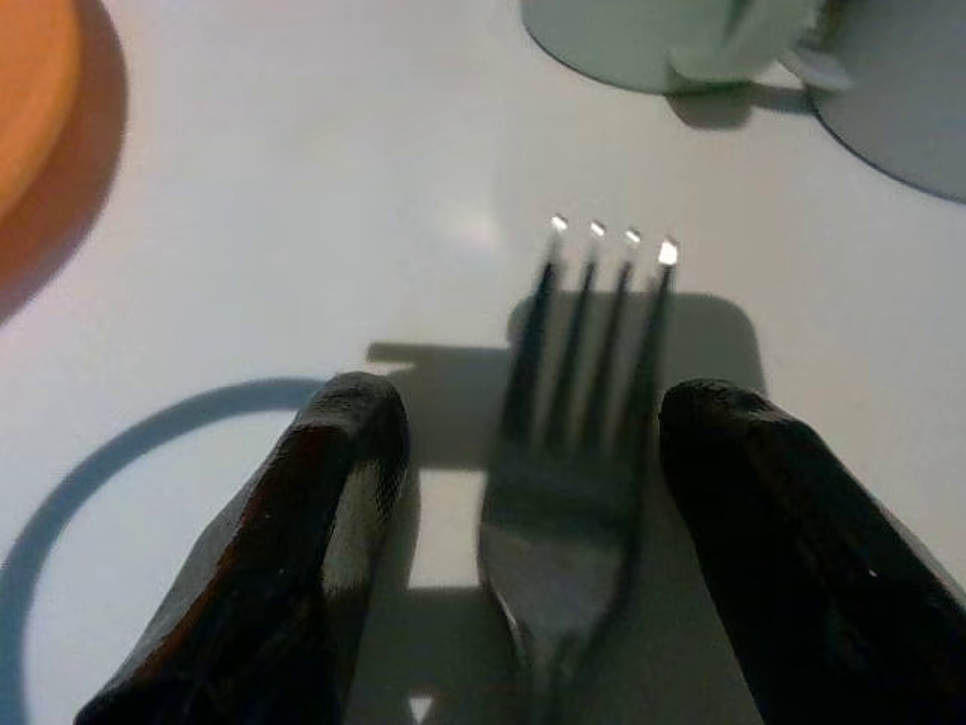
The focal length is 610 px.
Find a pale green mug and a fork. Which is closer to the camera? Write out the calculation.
Pale green mug: at (655, 46), depth ≈ 14.8 cm
Fork: at (559, 521), depth ≈ 10.0 cm
Comparison: 10.0 < 14.8
Closer: fork
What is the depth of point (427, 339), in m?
0.119
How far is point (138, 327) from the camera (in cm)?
11.7
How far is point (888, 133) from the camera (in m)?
0.145
